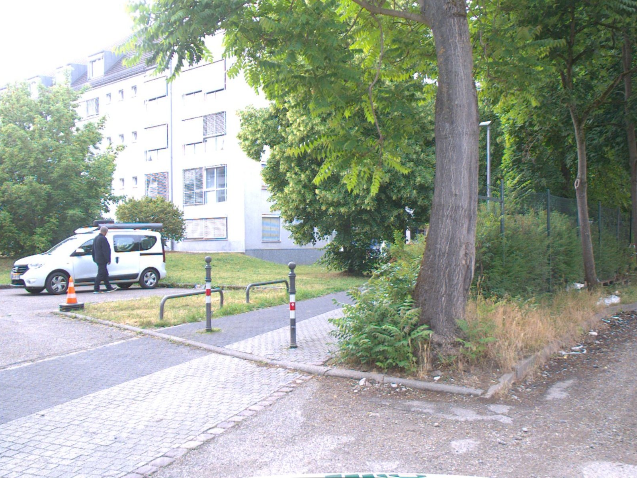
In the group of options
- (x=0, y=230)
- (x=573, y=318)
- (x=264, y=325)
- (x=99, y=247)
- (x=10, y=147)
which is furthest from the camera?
(x=10, y=147)

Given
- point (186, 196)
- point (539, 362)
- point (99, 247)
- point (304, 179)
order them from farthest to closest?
point (186, 196) > point (304, 179) > point (99, 247) > point (539, 362)

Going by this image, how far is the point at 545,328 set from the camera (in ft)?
25.3

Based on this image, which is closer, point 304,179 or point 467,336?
point 467,336

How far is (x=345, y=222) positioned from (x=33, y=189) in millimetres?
13464

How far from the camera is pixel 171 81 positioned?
27.8 feet

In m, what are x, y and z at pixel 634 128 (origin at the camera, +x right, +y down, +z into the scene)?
(8.32, -2.76, 16.60)

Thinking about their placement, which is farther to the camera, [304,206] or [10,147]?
[10,147]

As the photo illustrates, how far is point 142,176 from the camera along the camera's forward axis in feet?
149

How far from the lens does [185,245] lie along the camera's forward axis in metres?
42.2

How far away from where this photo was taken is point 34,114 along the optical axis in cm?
2996

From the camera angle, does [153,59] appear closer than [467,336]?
No

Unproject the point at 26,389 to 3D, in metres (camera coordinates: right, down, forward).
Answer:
(-2.82, 1.39, 6.32)

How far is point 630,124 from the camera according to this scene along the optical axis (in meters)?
14.8

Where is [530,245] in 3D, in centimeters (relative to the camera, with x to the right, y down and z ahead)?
(349, 10, 1044)

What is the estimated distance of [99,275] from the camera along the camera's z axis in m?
18.1

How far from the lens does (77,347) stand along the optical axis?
8880mm

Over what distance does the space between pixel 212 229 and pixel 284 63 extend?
3401cm

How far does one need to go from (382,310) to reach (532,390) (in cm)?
188

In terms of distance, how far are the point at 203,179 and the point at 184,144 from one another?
3.12 m

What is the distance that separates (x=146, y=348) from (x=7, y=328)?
3.49m

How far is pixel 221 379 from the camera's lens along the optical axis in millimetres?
6805

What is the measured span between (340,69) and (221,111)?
3199 centimetres
